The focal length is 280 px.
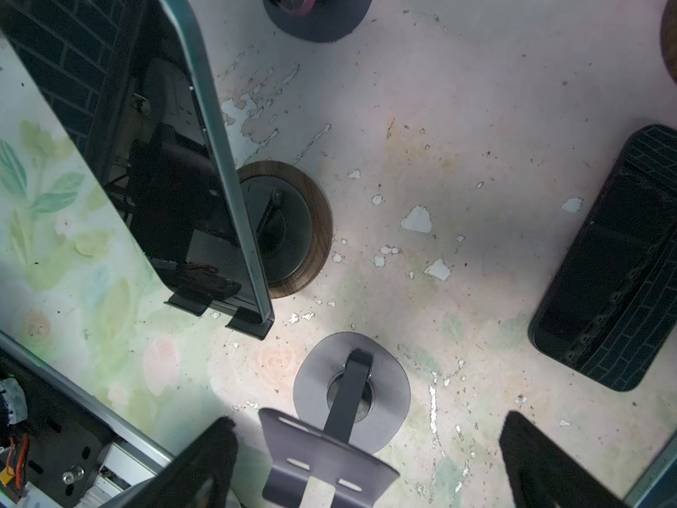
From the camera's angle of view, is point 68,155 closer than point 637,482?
No

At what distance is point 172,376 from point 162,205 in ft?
0.54

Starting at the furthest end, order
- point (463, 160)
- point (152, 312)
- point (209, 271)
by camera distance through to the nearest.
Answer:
point (152, 312) → point (463, 160) → point (209, 271)

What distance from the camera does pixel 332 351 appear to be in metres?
0.21

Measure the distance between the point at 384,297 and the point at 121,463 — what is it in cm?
25.6

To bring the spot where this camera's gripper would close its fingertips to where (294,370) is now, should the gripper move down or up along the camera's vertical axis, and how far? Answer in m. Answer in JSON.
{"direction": "down", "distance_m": 0.029}

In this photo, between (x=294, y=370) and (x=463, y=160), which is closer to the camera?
(x=463, y=160)

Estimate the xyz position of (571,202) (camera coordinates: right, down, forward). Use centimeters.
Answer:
(15.4, -3.2, 17.7)

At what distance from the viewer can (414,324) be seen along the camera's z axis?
199 millimetres

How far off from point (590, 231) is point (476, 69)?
124 mm

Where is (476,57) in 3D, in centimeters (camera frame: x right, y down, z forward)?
(9.3, -12.3, 18.9)

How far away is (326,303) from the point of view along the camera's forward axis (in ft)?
0.70

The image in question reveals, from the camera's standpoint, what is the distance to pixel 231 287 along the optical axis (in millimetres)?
161

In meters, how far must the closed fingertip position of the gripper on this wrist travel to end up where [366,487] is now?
0.07

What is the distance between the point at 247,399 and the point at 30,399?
0.18m

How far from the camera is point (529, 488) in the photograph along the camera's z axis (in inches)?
2.79

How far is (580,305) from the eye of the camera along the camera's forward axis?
0.562 ft

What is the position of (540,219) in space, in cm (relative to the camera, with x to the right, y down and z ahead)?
(13.6, -2.1, 18.1)

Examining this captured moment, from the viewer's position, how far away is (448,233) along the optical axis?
19.4cm

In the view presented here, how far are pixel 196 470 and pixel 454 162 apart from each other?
19.9 cm

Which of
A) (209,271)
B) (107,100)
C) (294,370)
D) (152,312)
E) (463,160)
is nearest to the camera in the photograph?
(107,100)

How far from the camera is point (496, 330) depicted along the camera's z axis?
0.19 m

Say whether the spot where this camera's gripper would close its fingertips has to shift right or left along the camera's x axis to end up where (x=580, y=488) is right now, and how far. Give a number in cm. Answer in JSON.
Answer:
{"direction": "right", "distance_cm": 4.5}

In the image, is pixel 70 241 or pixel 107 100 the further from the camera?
pixel 70 241

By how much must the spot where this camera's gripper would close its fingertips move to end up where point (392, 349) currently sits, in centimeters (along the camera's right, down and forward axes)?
(3.2, 1.1, 11.0)

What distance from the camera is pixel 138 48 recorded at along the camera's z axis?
3.40 inches

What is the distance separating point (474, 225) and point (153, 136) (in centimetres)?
17.9
